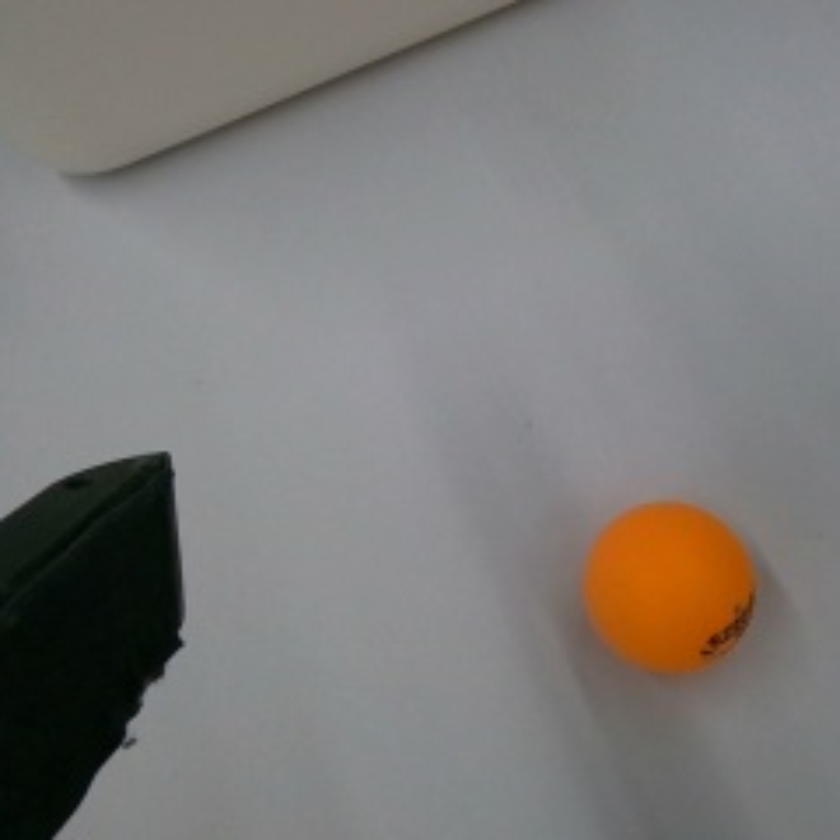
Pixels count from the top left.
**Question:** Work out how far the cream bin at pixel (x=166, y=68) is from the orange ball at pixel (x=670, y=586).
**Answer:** The distance from the cream bin at pixel (x=166, y=68) to the orange ball at pixel (x=670, y=586) is 21.5 cm.

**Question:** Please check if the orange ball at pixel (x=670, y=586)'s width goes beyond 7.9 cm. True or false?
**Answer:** false

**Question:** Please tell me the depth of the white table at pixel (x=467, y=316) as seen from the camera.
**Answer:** Along the camera's viewing axis, the white table at pixel (x=467, y=316) is 24.0 cm out.

